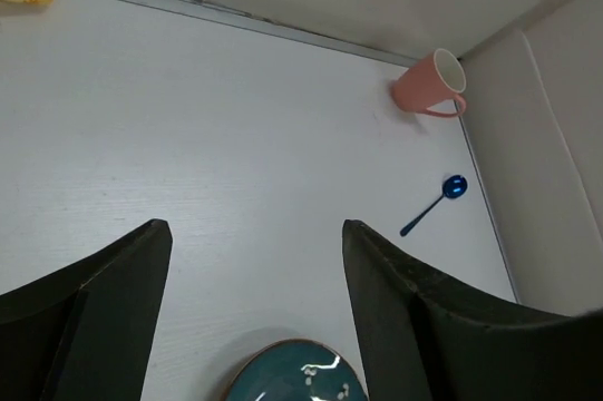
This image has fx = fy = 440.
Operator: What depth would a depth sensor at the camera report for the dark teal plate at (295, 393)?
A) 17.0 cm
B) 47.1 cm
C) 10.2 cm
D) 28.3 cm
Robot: B) 47.1 cm
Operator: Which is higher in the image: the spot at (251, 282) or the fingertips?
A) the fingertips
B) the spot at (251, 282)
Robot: A) the fingertips
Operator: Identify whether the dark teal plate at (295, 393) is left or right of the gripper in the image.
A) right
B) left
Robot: A) right
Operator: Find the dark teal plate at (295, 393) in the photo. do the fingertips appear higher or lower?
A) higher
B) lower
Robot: A) higher
